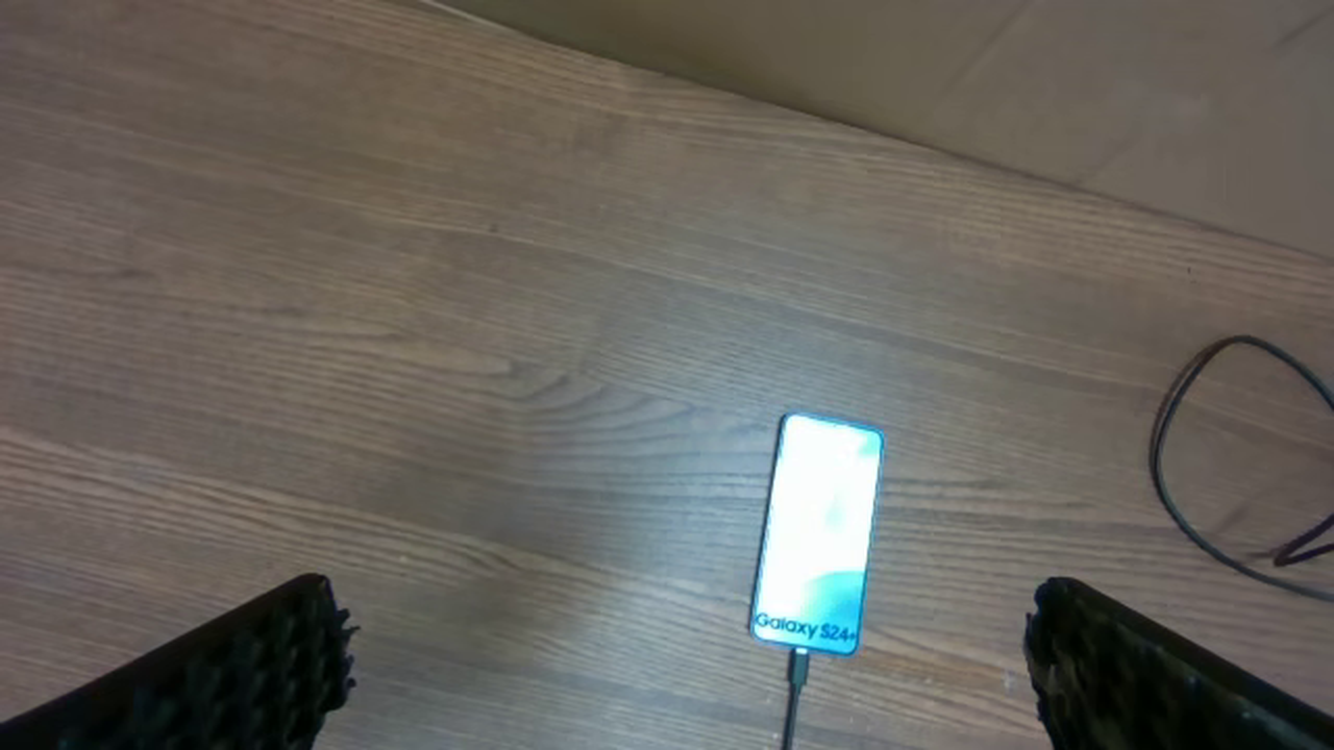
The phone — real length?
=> 15.8 centimeters, roughly.
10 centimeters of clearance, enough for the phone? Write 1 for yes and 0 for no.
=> 1
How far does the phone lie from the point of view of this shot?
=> Close to 48.6 centimeters.
